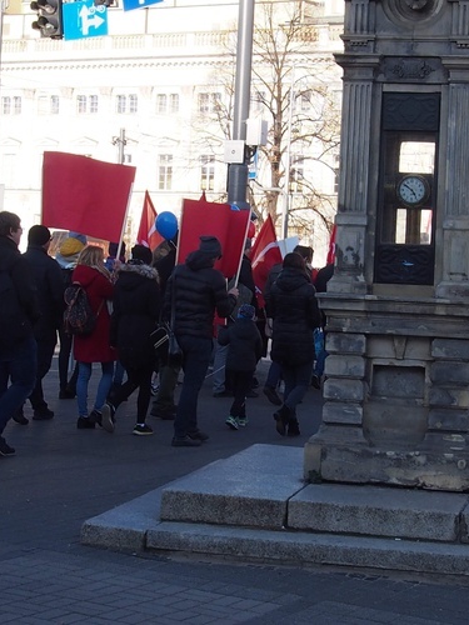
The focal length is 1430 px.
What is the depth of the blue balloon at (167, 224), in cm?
1650.0
